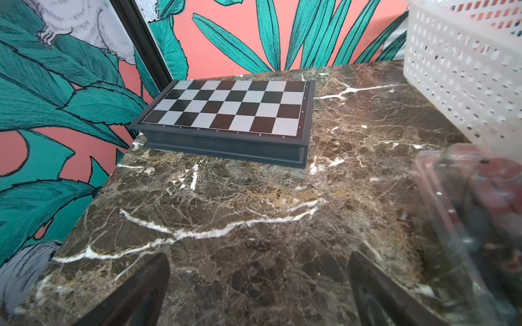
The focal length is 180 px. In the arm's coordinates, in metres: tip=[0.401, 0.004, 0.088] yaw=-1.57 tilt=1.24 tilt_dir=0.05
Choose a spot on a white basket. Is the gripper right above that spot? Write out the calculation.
White basket: pixel (463, 57)
Where the gripper would land: (270, 291)
Gap right in the picture ≈ 0.215 m
Gap up in the picture ≈ 0.170 m
Picture right, in the arm's axes = (cos(yaw), sin(yaw)) = (cos(-1.57), sin(-1.57)) = (0.001, -1.000)
Picture up, in the arm's axes = (-sin(yaw), cos(yaw)) = (1.000, 0.001)
Move = gap right · picture right + gap up · picture up = 0.215 · (0.001, -1.000) + 0.170 · (1.000, 0.001) = (0.170, -0.215) m
New position = tip + move = (0.401, 0.004) + (0.170, -0.215) = (0.571, -0.211) m
Distance to move = √(0.170² + (-0.215)²) = 0.274 m
Lined up (within 0.02 m)? 0.274 ≥ 0.02, so no
